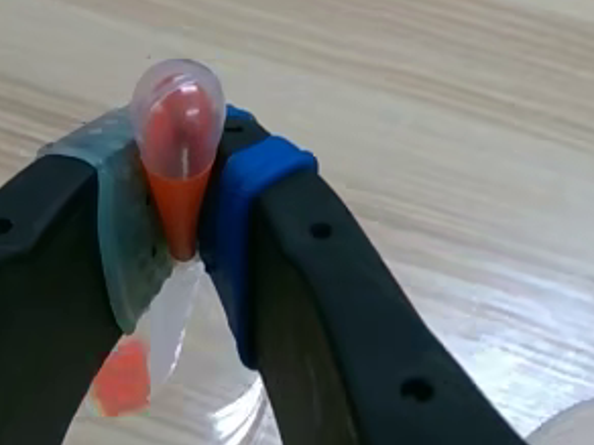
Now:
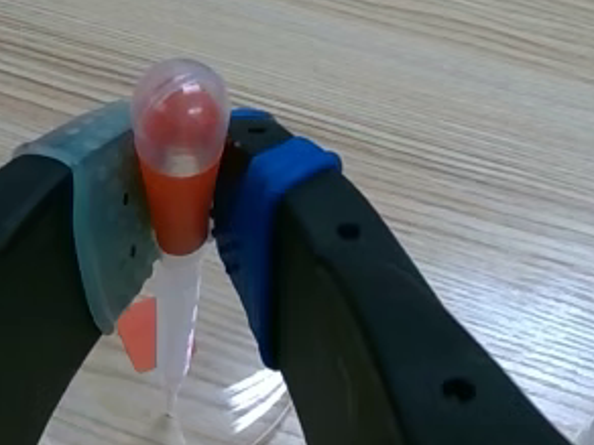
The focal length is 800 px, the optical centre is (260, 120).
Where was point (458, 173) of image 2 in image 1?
[415, 226]
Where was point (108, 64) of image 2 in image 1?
[88, 117]
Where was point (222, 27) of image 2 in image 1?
hidden
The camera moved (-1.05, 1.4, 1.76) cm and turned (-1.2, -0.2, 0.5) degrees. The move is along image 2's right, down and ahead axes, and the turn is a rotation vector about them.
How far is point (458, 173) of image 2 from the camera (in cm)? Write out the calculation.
Match in image 1: (415, 226)
Lens distortion: small
Without the rotation = (415, 226) rotated by (1.2, 0.2, -0.5) degrees = (418, 208)
Disparity in x = 418 - 458 = -40 px
Pixels from centre = 418 - 260 = 158 px
Depth = (focal length * move right - pixels from centre * move ahead) / disparity = (800 * (-1.05) - 158 * 1.76) / (-40) = (-840 - 278.08) / (-40) = -1118.08 / (-40) = 28.0 cm
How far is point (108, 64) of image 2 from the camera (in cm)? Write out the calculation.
Match in image 1: (88, 117)
Lens distortion: small
Without the rotation = (88, 117) rotated by (1.2, 0.2, -0.5) degrees = (91, 102)
Disparity in y = 102 - 64 = 38 px
Pixels from centre = 102 - 120 = -18 px
Depth = (focal length * move down - pixels from centre * move ahead) / disparity = (800 * 1.4 - (-18) * 1.76) / 38 = (1120 - (-31.68)) / 38 = 1151.68 / 38 = 30.3 cm
